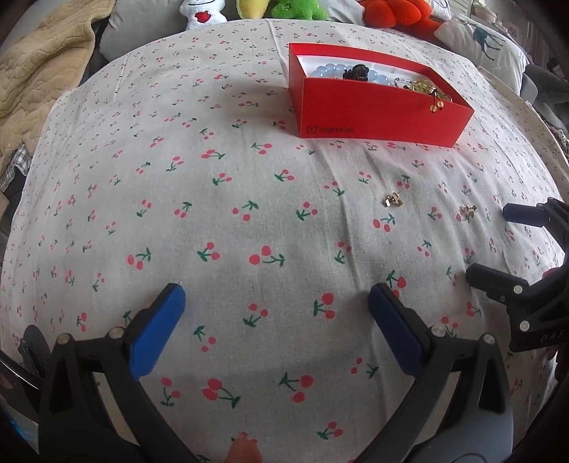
From the look of it, the spot at (377, 164) is 15.2cm from the camera.
The spot at (203, 267) lies at a distance from the spot at (125, 251) of about 5.8cm.
The distance from the camera to the spot at (125, 251) is 11.7cm.
From where the picture was taken, the spot at (363, 373) is about 7.9cm away.
Along the camera's viewing axis, the spot at (235, 131) is 16.6cm out.
From the look of it, the spot at (285, 43) is 27.7cm from the camera.
